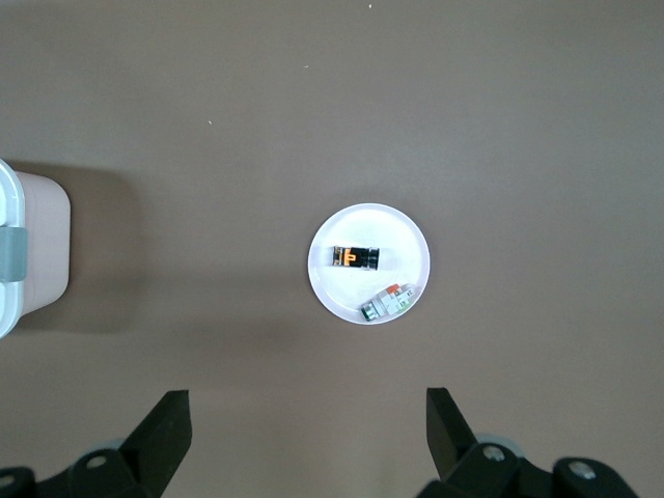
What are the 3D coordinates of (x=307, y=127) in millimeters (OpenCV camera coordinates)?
(-40, -187, 606)

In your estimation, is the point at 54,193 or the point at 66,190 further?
the point at 66,190

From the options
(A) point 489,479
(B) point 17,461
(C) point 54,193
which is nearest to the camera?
(A) point 489,479

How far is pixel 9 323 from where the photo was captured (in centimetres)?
48.4

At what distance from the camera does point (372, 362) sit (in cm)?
63.9

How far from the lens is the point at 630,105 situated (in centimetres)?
60.1

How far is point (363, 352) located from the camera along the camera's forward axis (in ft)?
2.09

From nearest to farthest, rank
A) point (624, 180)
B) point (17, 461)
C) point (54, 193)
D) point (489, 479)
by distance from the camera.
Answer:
point (489, 479) < point (54, 193) < point (624, 180) < point (17, 461)

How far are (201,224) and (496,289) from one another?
0.47 metres

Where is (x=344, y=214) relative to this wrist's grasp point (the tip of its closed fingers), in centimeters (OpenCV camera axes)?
(2.7, -11.5, 44.3)

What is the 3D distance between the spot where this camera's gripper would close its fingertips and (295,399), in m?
0.52

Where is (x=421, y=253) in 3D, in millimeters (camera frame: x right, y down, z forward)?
(134, 5, 614)

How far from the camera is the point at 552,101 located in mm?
601

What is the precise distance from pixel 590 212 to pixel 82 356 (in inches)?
32.85

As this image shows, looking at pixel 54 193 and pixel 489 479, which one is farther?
pixel 54 193

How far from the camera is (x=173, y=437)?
0.441 ft

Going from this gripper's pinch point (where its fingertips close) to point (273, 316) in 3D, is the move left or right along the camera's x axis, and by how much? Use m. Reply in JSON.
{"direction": "left", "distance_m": 0.085}

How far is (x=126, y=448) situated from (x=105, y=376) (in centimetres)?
62.9

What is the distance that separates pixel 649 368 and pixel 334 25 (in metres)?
0.73

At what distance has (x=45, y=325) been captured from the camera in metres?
0.64

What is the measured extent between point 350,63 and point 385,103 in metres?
0.08

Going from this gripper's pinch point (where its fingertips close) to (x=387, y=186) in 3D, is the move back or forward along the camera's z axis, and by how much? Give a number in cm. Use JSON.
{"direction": "forward", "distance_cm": 45.0}

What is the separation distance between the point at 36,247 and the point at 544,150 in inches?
28.76

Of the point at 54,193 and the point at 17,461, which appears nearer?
the point at 54,193

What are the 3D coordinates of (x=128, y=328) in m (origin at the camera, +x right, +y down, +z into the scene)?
(-0.328, 0.124, 0.635)

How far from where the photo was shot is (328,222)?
60.4 centimetres

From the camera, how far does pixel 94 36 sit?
59.4 cm
